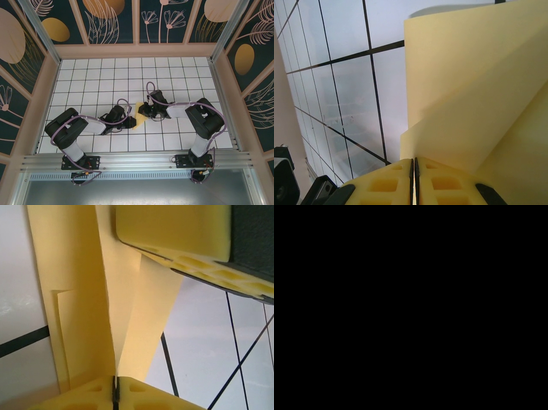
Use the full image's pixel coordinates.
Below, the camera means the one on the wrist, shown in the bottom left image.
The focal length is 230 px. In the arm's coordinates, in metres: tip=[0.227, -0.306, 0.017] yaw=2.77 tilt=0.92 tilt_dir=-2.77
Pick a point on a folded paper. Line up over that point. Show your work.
Folded paper: pixel (82, 279)
Going straight down, the gripper lands at: (102, 384)
Offset right in the image ≈ -0.015 m
Offset up in the image ≈ 0.044 m
Image right, in the arm's axes = (cos(yaw), sin(yaw)) = (cos(2.77), sin(2.77)) = (-0.932, 0.363)
Image up, in the arm's axes = (-sin(yaw), cos(yaw)) = (-0.363, -0.932)
Move = offset right × image right + offset up × image up = -0.015 × (-0.932, 0.363) + 0.044 × (-0.363, -0.932) = (-0.002, -0.046) m
Target = tip + move = (0.227, -0.306) + (-0.002, -0.046) = (0.225, -0.352) m
Length of the move = √((-0.002)² + (-0.046)²) = 0.046 m
Lined up before moving (within 0.02 m)? 0.046 ≥ 0.02, so no
